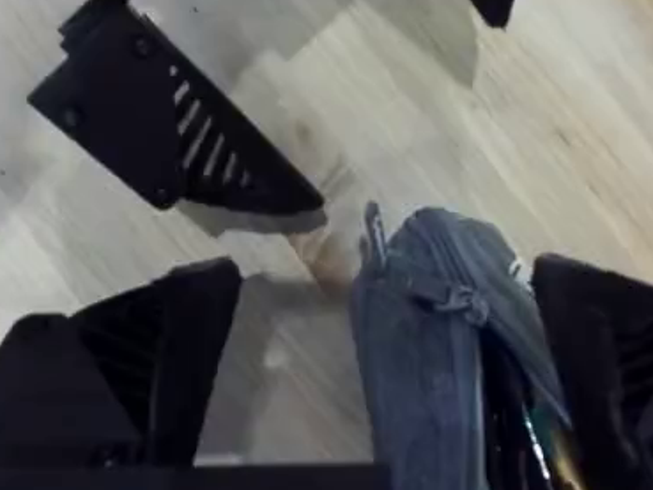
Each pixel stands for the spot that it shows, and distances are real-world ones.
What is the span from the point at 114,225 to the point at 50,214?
0.093ft

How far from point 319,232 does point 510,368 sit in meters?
0.122

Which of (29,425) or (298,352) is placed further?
(298,352)

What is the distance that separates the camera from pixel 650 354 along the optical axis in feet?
0.429

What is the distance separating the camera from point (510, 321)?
219mm

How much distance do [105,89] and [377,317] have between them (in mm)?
131

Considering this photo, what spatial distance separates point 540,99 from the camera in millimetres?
324

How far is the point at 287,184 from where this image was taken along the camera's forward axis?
0.789 feet

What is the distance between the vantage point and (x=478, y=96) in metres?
0.323

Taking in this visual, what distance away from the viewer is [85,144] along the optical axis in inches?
8.09

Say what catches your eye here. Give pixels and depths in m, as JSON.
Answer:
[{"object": "bag", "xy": [425, 361], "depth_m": 0.234}]

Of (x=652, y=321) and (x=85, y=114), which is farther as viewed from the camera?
(x=85, y=114)

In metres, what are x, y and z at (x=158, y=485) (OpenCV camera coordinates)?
(-0.026, 0.037, 0.103)

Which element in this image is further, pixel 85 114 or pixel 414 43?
pixel 414 43

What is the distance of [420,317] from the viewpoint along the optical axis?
9.17 inches

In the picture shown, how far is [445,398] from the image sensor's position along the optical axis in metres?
0.226

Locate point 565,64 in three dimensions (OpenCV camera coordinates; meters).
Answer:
(0.125, -0.094, 0.327)

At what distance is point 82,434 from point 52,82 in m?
0.119
